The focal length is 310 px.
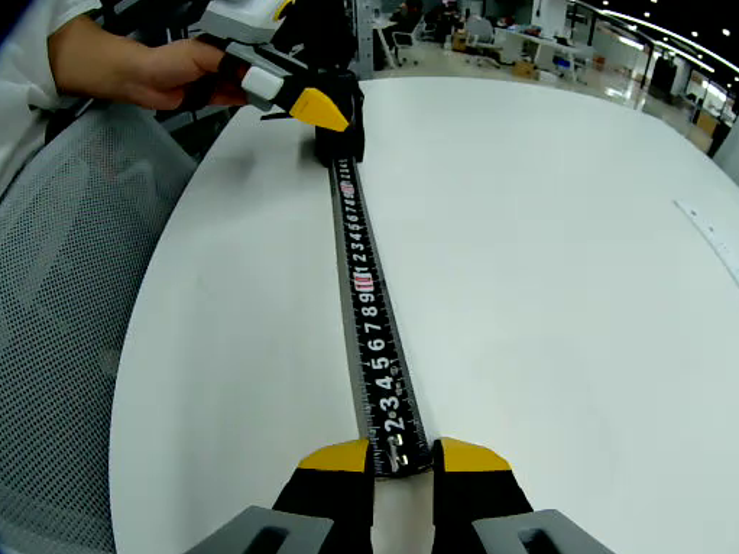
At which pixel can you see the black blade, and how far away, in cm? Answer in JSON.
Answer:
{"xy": [375, 330], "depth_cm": 16.0}

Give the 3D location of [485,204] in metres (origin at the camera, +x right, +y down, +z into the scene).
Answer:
(0.094, -0.060, 0.235)

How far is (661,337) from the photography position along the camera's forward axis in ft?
0.43

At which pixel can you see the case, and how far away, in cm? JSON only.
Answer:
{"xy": [333, 138], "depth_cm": 27.4}

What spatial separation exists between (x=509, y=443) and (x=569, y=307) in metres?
0.10

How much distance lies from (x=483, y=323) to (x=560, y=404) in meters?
0.06

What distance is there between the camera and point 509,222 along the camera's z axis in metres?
0.22

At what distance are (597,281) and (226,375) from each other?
0.806 ft

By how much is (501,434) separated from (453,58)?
4.84 meters

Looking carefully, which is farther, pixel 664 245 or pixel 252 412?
pixel 664 245

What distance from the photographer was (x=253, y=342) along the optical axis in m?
0.17

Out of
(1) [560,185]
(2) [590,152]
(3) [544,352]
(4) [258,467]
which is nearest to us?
(4) [258,467]

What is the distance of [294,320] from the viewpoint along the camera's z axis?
0.574 ft

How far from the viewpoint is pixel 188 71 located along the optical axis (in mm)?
203

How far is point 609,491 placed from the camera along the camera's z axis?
8.4 cm

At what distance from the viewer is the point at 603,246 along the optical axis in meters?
0.19

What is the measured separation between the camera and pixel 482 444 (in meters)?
0.12

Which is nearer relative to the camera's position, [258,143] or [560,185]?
[560,185]

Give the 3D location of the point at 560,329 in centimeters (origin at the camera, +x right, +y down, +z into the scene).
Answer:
(11.0, 3.0, 15.2)

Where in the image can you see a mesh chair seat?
(39, 340)
